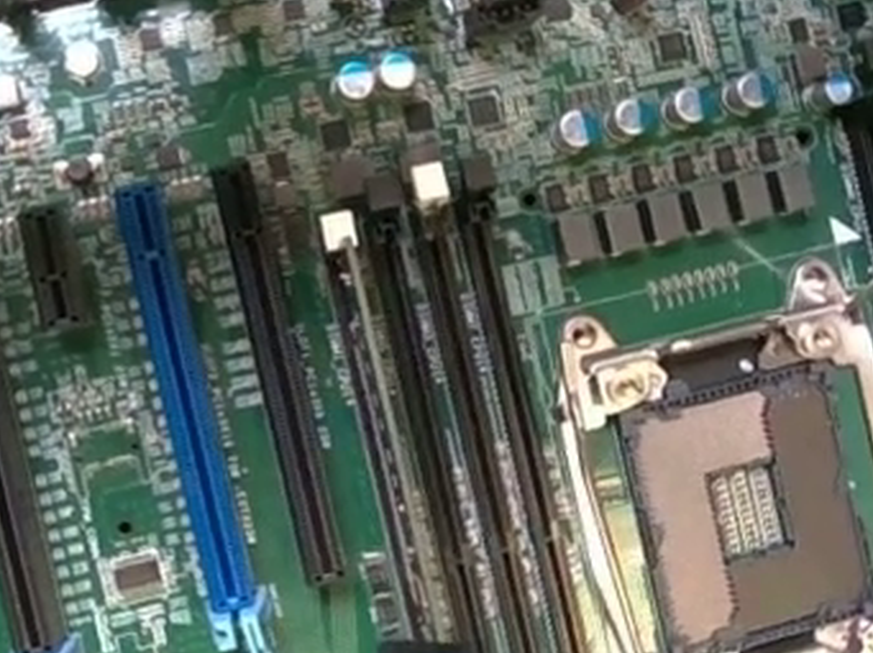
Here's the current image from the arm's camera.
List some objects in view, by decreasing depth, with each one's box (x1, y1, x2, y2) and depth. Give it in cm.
1. silver cylindrical capacitor: [722, 69, 776, 118]; 22.2 cm
2. silver cylindrical capacitor: [663, 85, 707, 131]; 22.0 cm
3. silver cylindrical capacitor: [553, 108, 602, 154]; 21.8 cm
4. black PCIe slot: [210, 161, 346, 586]; 21.0 cm

